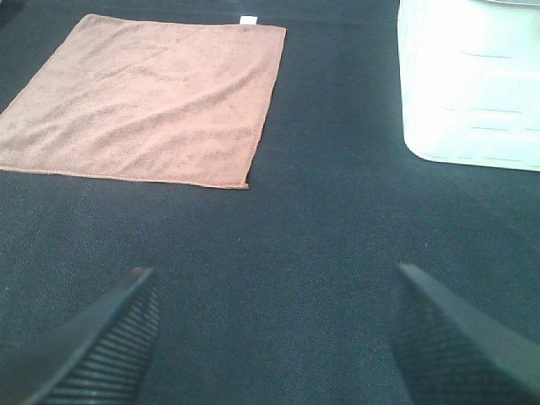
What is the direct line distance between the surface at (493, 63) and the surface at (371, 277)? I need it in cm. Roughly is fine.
21
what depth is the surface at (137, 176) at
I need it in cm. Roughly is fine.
47
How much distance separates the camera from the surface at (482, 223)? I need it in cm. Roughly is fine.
42
